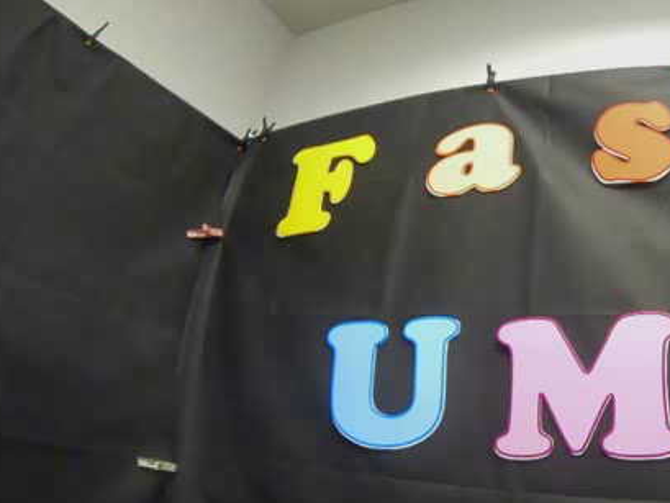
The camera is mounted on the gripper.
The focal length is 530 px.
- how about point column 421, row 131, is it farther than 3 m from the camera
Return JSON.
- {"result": false}
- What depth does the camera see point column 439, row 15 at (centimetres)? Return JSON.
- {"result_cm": 211.8}
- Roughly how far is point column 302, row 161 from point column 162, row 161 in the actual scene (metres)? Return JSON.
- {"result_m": 0.452}
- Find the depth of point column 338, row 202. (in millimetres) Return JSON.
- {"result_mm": 1452}
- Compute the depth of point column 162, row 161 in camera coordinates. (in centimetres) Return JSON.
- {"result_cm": 154.6}
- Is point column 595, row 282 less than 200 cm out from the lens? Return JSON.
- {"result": true}
